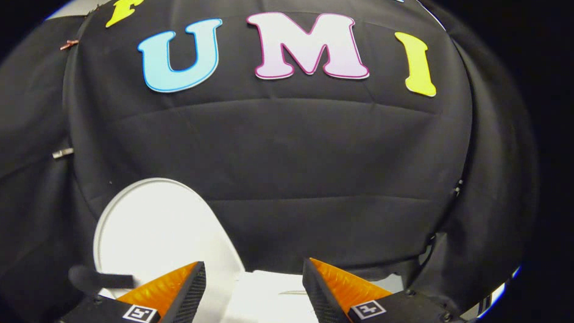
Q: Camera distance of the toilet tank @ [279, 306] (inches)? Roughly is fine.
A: Approximately 16 inches.
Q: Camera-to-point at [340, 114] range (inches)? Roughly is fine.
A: Roughly 24 inches from the viewpoint.
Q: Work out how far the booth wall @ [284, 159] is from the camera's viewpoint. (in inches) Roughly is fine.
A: That's 26 inches.
